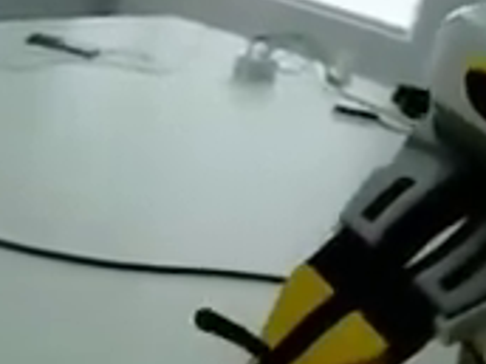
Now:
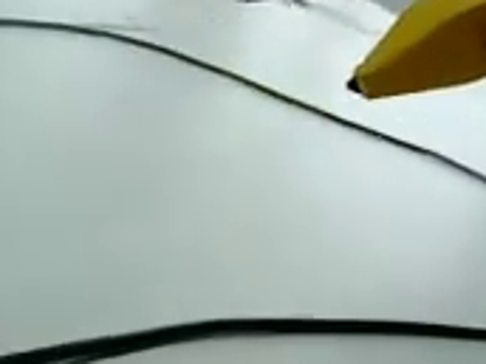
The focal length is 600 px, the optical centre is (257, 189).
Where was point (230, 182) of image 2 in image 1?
out of view
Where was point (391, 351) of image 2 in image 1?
out of view
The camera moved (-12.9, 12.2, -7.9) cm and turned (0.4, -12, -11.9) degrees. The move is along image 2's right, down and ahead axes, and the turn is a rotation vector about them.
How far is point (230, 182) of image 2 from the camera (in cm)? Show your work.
Match in image 1: out of view, so can't triangulate
Estimated depth ≈ 41.4 cm
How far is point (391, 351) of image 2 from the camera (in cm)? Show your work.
Match in image 1: out of view, so can't triangulate
Estimated depth ≈ 30.7 cm
